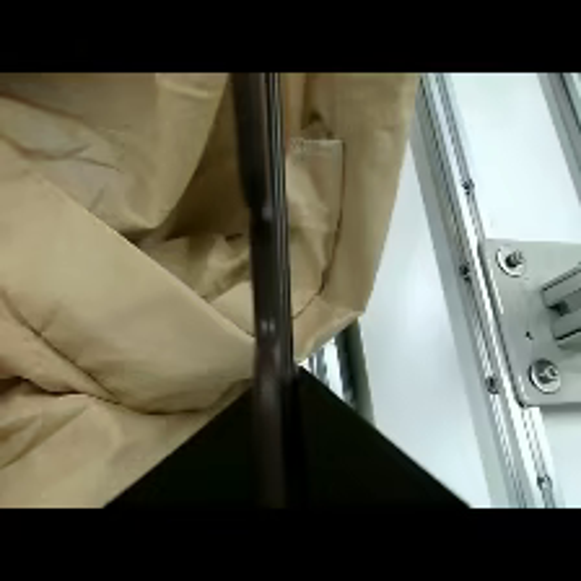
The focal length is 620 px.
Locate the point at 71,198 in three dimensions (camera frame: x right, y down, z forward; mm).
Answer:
(-80, -41, 252)

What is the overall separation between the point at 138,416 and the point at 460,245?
0.23m

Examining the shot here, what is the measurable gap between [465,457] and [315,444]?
0.28 metres

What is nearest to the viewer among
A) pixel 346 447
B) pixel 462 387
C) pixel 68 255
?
pixel 346 447

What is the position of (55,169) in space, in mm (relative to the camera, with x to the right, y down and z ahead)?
(-88, -53, 254)

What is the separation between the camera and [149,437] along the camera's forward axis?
10.02 inches

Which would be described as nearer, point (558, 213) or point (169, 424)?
point (169, 424)

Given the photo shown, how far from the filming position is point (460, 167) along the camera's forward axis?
404 mm

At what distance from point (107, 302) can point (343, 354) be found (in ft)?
0.47

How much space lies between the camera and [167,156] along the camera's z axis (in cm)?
26.0

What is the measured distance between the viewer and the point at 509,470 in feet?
1.09

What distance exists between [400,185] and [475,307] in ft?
0.30

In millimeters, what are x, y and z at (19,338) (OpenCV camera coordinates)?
(-98, 15, 242)

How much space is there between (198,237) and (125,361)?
0.08 meters

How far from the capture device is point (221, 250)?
0.960 feet

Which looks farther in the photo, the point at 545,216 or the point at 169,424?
the point at 545,216

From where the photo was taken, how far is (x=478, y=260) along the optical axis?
369 mm

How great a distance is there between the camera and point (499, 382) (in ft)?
1.13

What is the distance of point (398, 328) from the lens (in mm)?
353

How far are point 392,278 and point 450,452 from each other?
102 millimetres

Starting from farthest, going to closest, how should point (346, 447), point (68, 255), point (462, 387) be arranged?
point (462, 387) > point (68, 255) > point (346, 447)

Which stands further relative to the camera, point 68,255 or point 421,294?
point 421,294

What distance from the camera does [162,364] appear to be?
24.6 cm
